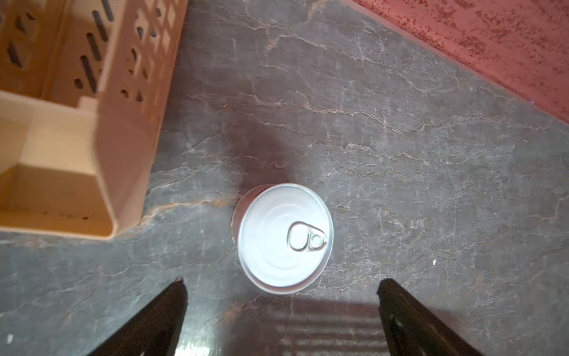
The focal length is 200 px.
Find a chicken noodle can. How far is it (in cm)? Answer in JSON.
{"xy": [281, 221], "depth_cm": 14.9}
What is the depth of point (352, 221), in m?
0.238
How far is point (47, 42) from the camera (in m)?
0.148
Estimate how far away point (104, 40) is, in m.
0.167
